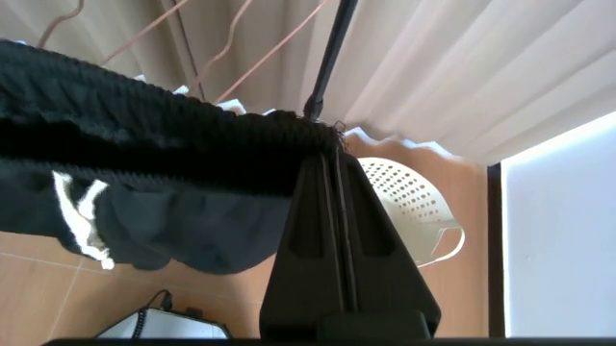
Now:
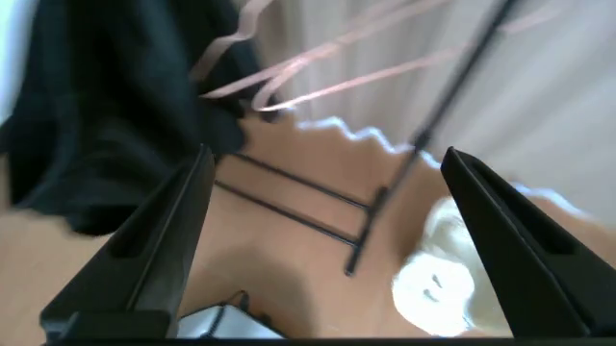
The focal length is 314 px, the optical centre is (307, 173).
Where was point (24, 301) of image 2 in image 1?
out of view
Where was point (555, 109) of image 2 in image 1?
[423, 67]
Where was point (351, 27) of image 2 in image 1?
out of view
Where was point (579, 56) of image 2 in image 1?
[433, 18]
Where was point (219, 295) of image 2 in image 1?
[139, 301]
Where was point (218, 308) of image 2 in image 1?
[137, 315]
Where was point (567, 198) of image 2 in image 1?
[443, 143]
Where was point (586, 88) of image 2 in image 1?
[442, 47]
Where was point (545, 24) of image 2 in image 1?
out of view
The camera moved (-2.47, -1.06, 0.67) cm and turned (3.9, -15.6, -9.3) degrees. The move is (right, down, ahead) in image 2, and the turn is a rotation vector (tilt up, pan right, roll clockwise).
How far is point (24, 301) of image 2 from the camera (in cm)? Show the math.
Same point in image 1: out of view, so can't triangulate
Estimated depth ≈ 123.2 cm
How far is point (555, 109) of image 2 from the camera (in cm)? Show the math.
Same point in image 1: (423, 67)
Lens distortion: small
Corrected for the turn = (423, 67) rotated by (-3.9, 15.6, 9.3) degrees = (547, 106)
Disparity in x = 547 − 555 = -8 px, too small to triangulate
Estimated depth ≈ 87.6 cm
